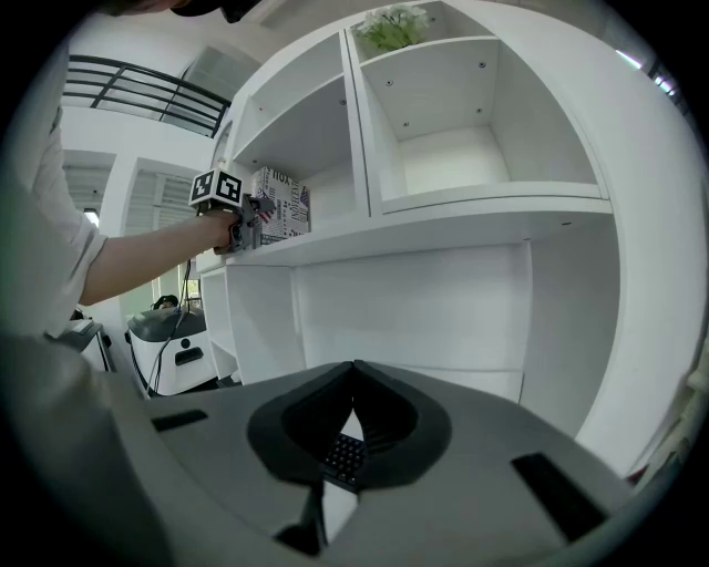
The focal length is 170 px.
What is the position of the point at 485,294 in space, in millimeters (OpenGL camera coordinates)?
(289, -28, -314)

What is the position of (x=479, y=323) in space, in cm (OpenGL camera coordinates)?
(28.1, -9.6, -32.2)

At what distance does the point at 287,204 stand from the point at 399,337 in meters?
0.48

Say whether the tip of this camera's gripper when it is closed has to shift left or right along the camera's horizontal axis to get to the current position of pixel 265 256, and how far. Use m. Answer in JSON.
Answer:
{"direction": "left", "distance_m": 0.172}

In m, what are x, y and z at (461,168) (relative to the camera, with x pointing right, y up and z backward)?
(0.256, 0.270, -0.316)

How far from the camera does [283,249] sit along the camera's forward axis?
0.26 m

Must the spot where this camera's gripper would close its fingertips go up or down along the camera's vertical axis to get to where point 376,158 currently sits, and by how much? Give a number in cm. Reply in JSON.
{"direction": "up", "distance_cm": 19.9}

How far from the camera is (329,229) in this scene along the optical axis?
0.21 metres

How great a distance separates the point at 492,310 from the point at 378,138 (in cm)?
39.6

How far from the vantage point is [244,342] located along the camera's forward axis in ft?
1.31

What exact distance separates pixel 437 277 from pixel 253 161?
60.5 centimetres

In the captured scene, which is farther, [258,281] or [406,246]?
[258,281]

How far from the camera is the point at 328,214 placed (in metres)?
0.49

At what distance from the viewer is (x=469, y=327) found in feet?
1.09

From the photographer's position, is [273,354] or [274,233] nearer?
[274,233]

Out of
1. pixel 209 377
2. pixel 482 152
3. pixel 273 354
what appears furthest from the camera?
pixel 209 377

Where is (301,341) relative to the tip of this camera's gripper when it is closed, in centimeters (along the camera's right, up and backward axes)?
(-18.9, -17.1, -47.9)

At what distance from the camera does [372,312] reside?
446mm

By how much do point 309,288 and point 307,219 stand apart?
0.735ft

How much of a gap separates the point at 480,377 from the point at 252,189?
2.599 ft

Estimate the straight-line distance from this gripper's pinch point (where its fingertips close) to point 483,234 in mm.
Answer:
259

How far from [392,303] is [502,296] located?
0.26 m

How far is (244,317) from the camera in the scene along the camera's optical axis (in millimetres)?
407

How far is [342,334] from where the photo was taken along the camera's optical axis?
497mm

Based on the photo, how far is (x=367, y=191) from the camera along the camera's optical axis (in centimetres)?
18.2

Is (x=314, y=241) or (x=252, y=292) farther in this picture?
(x=252, y=292)

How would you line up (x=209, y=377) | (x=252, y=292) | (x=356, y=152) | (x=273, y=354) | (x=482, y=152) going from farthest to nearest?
(x=209, y=377) → (x=273, y=354) → (x=252, y=292) → (x=482, y=152) → (x=356, y=152)
